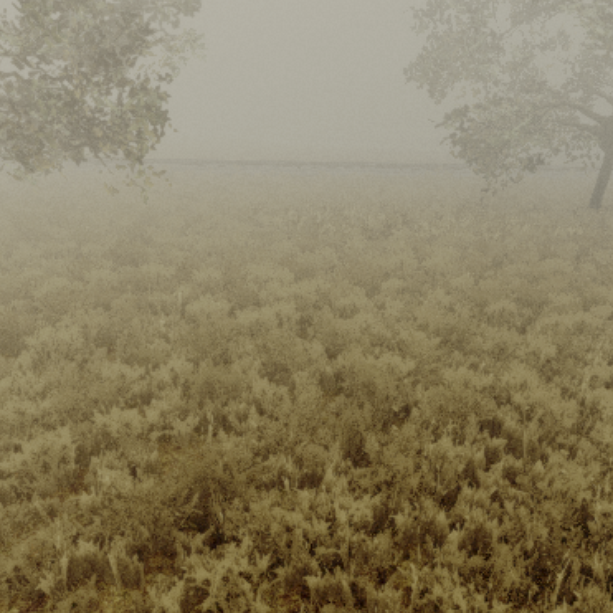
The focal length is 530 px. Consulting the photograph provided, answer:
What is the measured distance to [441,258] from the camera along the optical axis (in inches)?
455

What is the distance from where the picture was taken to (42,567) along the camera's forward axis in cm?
386

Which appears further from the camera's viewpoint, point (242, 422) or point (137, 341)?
point (137, 341)

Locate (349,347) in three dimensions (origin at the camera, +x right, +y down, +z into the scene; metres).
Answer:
(0.62, 0.60, 7.53)

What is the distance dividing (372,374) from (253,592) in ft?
9.94

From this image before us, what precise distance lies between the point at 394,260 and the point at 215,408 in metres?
6.94

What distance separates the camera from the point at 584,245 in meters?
14.3

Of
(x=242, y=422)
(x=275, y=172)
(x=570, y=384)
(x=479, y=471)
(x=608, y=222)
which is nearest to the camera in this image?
(x=479, y=471)

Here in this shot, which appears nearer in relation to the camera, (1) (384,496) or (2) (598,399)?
(1) (384,496)

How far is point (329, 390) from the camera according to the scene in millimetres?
7067

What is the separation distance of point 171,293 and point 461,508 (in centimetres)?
724

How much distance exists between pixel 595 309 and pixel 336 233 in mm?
6878

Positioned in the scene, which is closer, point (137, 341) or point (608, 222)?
point (137, 341)

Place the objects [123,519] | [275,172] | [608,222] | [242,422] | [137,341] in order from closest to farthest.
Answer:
1. [123,519]
2. [242,422]
3. [137,341]
4. [608,222]
5. [275,172]

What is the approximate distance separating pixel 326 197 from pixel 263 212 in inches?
245

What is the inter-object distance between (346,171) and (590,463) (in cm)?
2821

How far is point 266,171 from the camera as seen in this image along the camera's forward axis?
3028cm

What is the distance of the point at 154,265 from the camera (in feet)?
33.2

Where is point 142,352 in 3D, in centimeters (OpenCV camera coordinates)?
(-215, 62, 698)

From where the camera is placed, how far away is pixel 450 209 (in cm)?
1857

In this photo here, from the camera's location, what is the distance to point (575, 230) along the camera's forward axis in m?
15.8

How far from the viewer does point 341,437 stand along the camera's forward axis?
5.22 metres

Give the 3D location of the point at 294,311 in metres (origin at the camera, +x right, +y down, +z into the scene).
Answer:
(-0.18, 0.09, 8.35)
